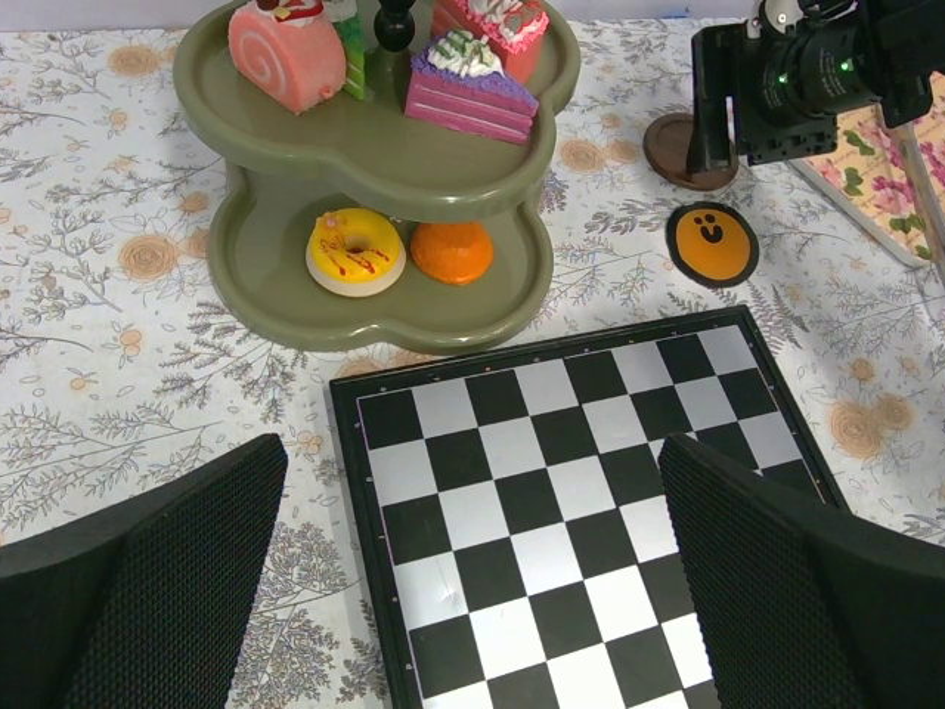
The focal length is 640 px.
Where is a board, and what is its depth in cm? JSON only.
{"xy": [501, 442], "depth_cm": 40.4}
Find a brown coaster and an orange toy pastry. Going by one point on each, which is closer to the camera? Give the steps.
Brown coaster: at (666, 144), depth ≈ 57.2 cm
Orange toy pastry: at (452, 247), depth ≈ 45.7 cm
Compare the depths: 45.7 < 57.2
Answer: orange toy pastry
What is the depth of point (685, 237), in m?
0.53
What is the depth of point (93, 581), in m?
0.07
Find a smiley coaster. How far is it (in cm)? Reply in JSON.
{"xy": [713, 247], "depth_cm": 53.1}
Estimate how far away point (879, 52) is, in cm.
35.1
